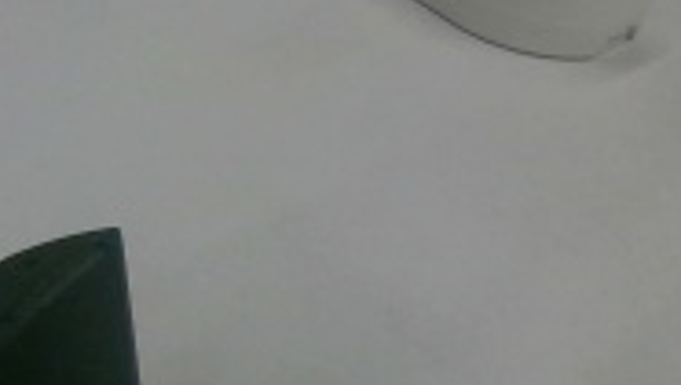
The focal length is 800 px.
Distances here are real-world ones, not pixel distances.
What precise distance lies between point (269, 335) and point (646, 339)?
0.099m

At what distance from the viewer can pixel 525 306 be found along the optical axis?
0.208m

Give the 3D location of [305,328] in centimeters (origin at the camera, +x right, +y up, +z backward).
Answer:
(-0.8, -3.3, -19.6)

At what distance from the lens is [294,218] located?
22.3 cm

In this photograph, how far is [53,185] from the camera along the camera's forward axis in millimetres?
223

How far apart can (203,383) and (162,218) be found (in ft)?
0.173

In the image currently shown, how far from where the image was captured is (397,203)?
0.760 feet

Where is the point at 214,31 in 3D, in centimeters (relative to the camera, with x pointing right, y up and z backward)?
(-4.3, 5.6, -28.5)

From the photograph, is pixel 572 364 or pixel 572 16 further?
pixel 572 16

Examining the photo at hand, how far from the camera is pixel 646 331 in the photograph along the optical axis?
205mm

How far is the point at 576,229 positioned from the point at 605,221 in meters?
0.011

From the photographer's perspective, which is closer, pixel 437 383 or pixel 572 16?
pixel 437 383

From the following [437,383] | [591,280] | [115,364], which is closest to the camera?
[115,364]

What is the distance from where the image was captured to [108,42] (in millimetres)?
272

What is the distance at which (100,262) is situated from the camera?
83 mm

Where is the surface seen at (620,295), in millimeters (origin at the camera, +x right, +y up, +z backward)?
(78, -29, -214)

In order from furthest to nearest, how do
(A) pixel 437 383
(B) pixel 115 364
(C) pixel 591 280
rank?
(C) pixel 591 280, (A) pixel 437 383, (B) pixel 115 364

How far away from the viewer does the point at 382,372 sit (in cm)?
18.9

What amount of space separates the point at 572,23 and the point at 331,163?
112 mm

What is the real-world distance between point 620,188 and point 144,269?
0.146 m

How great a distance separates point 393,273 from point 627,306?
66 millimetres

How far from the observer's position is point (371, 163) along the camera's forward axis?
0.799 feet

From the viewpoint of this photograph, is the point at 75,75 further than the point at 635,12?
No
